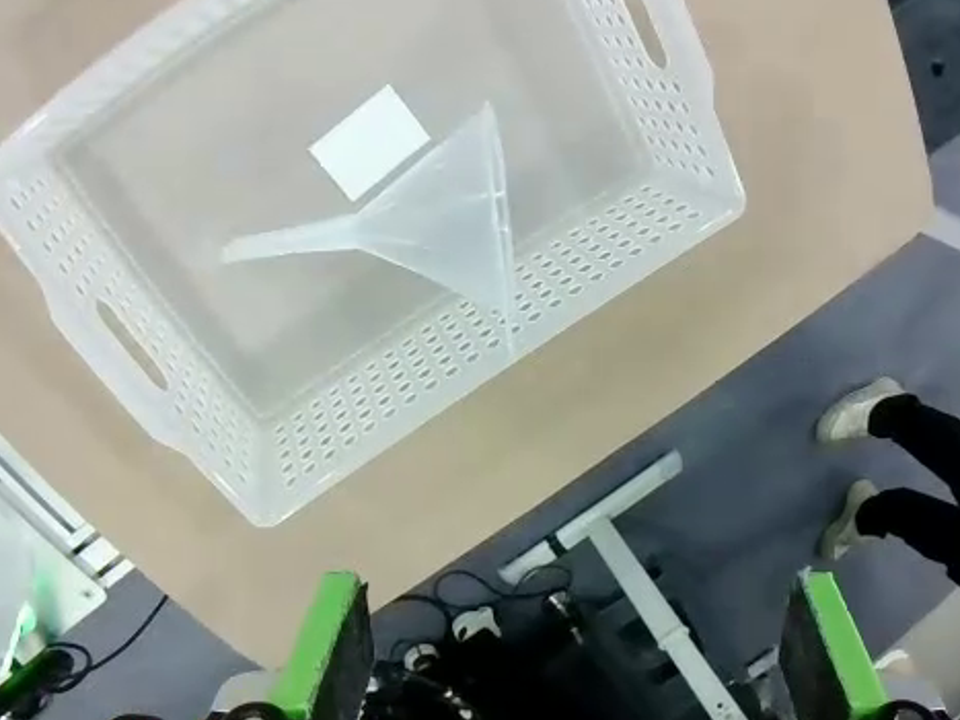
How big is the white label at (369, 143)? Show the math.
True span ≈ 5.1 cm
Edge pixels: (330, 175), (411, 111)
Span in the image = √((411 − 330)² + (175 − 111)²) = 103 px
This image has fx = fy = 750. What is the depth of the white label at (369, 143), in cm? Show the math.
Distance = focal length × true span ÷ span in the image = 750 × 5.1 ÷ 103 = 37.1 cm
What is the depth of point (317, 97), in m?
0.329
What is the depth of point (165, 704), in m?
1.488
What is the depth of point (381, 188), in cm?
36.2
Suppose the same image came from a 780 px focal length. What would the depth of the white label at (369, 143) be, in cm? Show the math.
Distance = focal length × true span ÷ span in the image = 780 × 5.1 ÷ 103 = 38.6 cm
